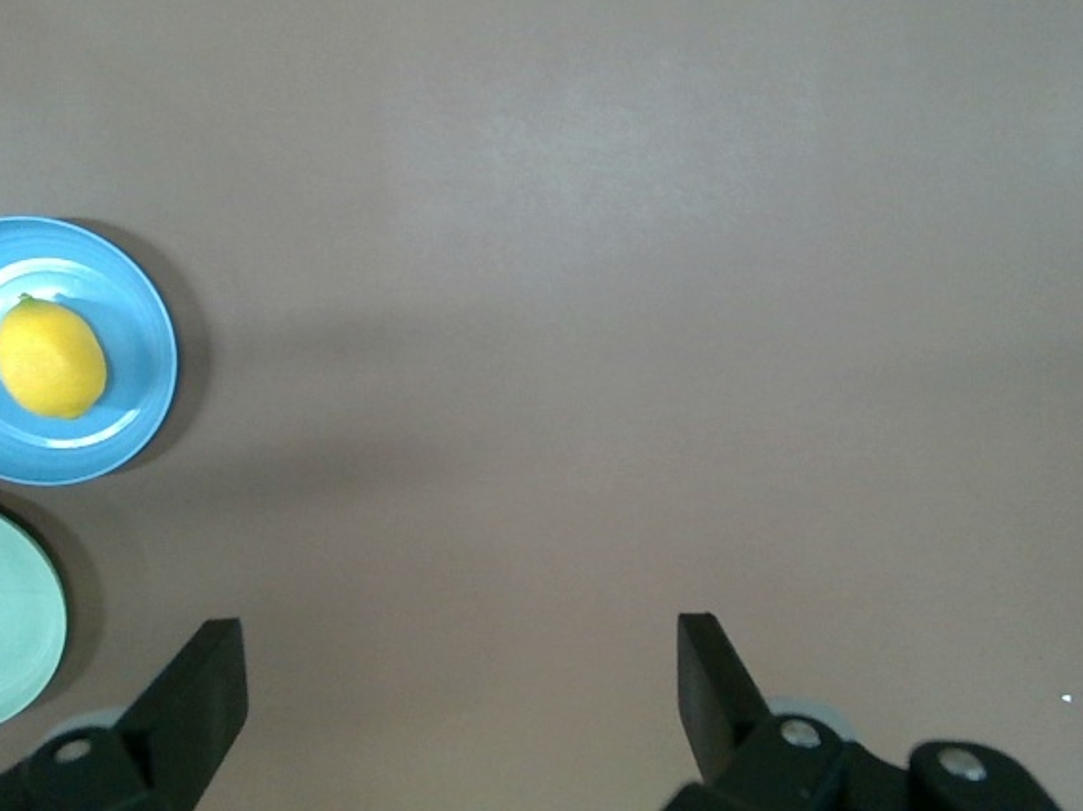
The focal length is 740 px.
estimated width of the lemon seen at (48,356): 79 mm
